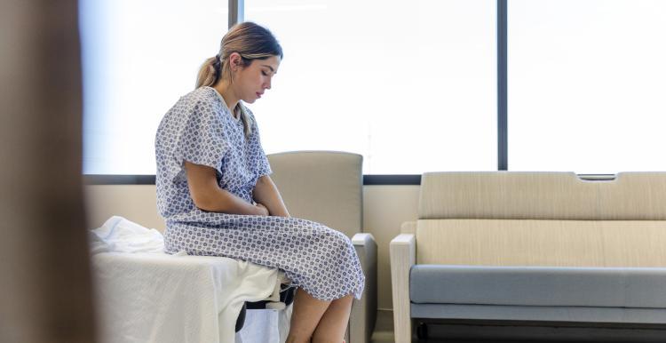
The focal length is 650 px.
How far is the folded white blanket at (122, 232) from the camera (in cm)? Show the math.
Edge pixels: (90, 237), (163, 237)
Actual size: about 22.3 cm
Size in pixels = 163 - 90 = 73 px
Depth = focal length * actual size / size in pixels = 650 * 22.3 / 73 = 198.6 cm
